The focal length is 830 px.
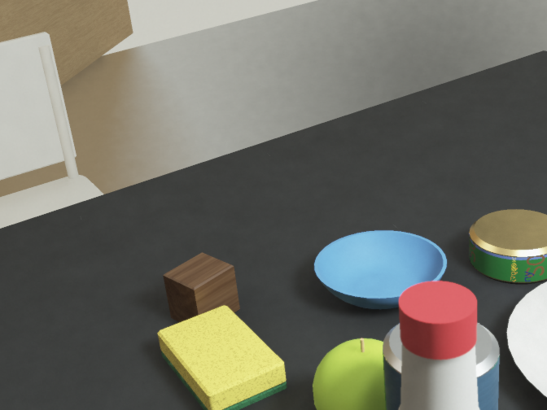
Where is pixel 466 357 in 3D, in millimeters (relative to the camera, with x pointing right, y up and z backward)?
(76, -60, -330)

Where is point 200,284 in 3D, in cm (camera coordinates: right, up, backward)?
(-6.2, -6.8, -71.0)

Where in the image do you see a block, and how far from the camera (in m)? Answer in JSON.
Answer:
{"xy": [200, 287], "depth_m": 0.709}

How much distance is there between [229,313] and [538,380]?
251mm

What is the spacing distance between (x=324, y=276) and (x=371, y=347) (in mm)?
182

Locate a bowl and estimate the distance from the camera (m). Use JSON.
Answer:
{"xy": [378, 267], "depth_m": 0.787}

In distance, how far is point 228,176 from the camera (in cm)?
101.8

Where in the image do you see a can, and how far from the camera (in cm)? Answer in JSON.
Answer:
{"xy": [518, 246], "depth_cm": 73.8}

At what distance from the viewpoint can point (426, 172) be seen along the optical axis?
0.971m

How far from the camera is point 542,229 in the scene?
0.760 meters

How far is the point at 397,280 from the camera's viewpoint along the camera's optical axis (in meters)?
0.766

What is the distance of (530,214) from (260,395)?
1.054ft

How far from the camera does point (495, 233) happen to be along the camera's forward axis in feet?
2.500

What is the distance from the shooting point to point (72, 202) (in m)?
2.064

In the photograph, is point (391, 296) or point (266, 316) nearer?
point (391, 296)

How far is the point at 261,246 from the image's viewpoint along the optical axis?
2.804 ft

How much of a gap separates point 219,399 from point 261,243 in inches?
10.44

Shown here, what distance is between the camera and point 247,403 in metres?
0.634

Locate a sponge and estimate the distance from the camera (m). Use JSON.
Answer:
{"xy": [221, 360], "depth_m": 0.647}
